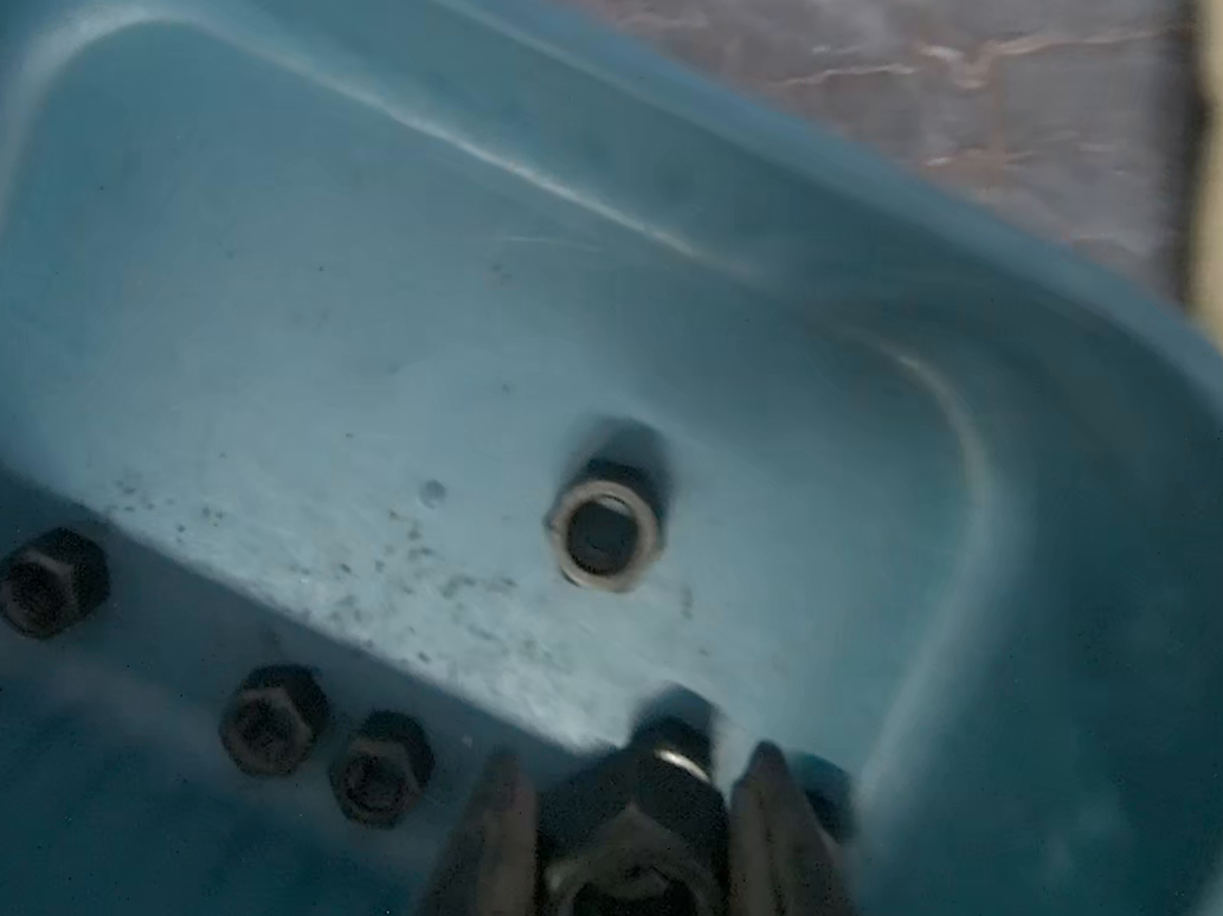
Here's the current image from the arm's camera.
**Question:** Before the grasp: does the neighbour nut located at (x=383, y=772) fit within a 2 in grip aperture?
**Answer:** yep

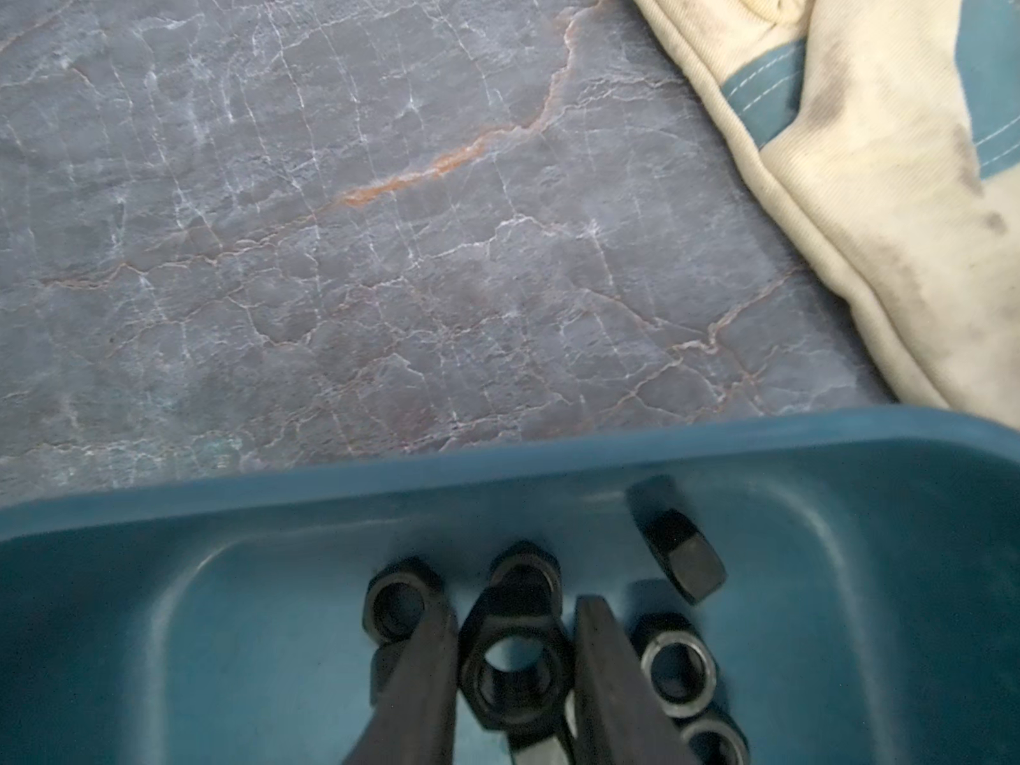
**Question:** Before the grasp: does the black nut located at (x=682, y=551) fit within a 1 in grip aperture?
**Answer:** yep

